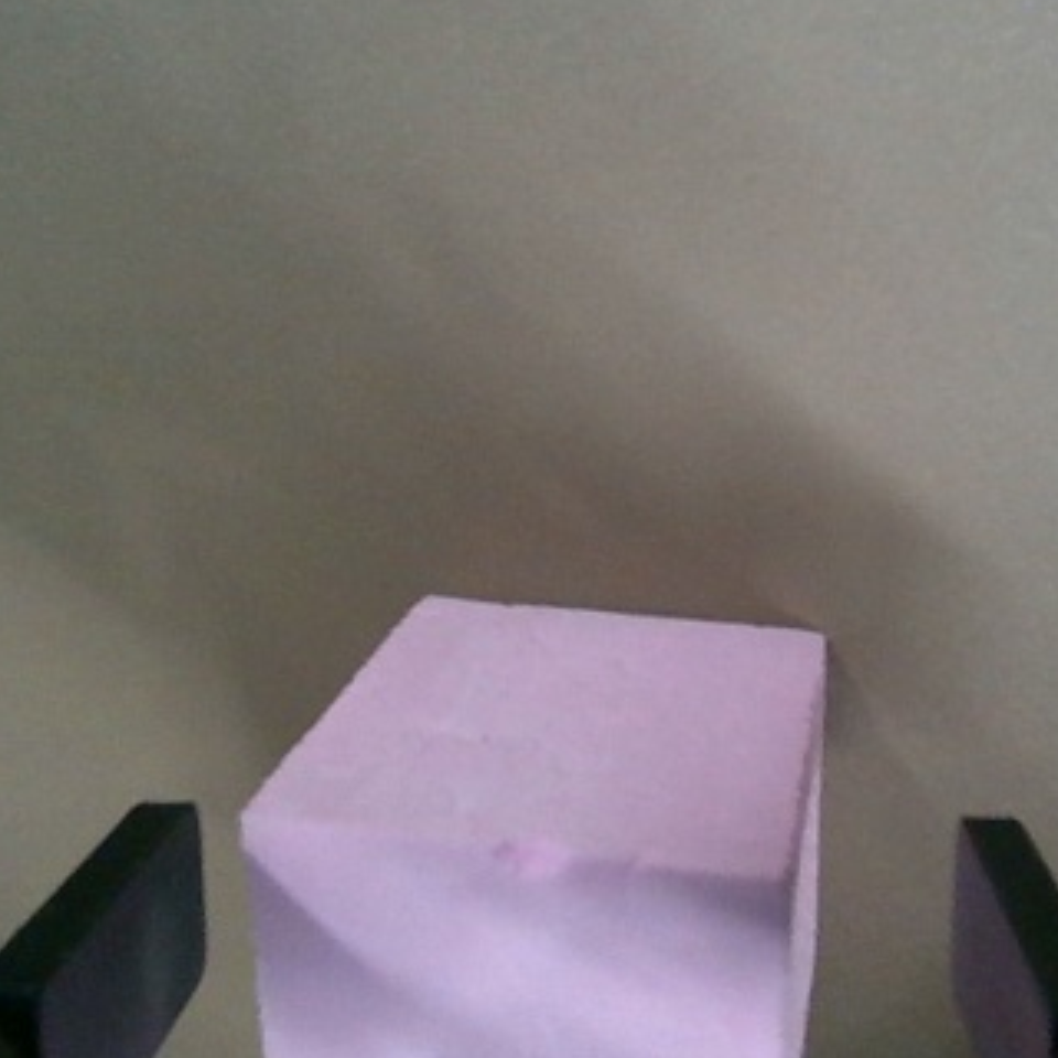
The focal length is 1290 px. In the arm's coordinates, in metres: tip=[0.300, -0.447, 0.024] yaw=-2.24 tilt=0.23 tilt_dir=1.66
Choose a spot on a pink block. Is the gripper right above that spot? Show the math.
Pink block: pixel (537, 848)
Going straight down, the gripper lands at: (581, 882)
Gap right in the picture ≈ 0.002 m
Gap up in the picture ≈ 0.020 m
Picture right, in the arm's axes = (cos(yaw), sin(yaw)) = (cos(-2.24), sin(-2.24)) = (-0.620, -0.784)
Picture up, in the arm's axes = (-sin(yaw), cos(yaw)) = (0.784, -0.620)
Move = gap right * picture right + gap up * picture up = 0.002 * (-0.620, -0.784) + 0.020 * (0.784, -0.620) = (0.014, -0.014) m
Goal = tip + move = (0.300, -0.447) + (0.014, -0.014) = (0.314, -0.461) m
Distance to move = sqrt(0.014^2 + (-0.014)^2) = 0.01980 m
Lined up (within 0.02 m)? 0.01980 < 0.02, so yes
